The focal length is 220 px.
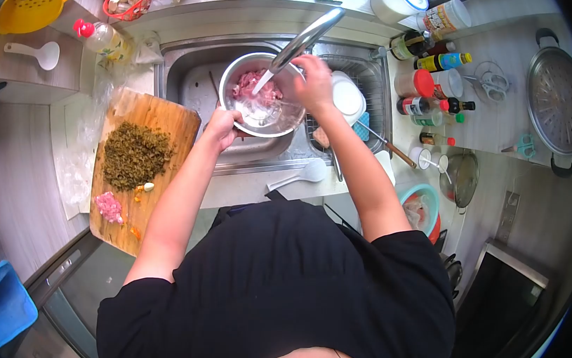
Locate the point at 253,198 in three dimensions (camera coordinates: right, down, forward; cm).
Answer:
(-9.8, 5.9, 64.4)

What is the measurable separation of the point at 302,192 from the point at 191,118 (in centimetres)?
39.6

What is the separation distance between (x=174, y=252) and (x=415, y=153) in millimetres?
828

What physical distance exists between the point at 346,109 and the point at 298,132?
201mm

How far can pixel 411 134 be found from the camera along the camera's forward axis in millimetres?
752

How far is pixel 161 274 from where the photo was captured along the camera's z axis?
236 mm

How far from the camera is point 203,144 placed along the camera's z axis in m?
0.385

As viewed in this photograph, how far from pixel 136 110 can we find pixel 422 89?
0.896 metres

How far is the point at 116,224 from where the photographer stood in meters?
0.539

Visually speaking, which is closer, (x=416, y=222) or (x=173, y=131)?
(x=173, y=131)

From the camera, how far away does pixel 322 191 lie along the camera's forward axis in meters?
0.699

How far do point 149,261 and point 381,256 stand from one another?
1.082ft

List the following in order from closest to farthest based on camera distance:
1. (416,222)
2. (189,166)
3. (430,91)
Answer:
(189,166) → (430,91) → (416,222)

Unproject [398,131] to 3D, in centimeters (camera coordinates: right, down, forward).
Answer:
(43.4, -17.3, 72.7)

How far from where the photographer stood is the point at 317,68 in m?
0.397

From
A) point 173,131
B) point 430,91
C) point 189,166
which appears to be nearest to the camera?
point 189,166

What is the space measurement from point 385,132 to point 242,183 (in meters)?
0.542

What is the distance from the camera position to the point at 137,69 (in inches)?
18.63

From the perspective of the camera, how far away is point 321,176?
27.16 inches

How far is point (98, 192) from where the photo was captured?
509mm

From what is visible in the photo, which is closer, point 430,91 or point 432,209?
point 430,91

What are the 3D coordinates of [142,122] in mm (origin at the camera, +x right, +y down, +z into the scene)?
(-401, -156, 494)

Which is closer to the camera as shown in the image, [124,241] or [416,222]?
[124,241]
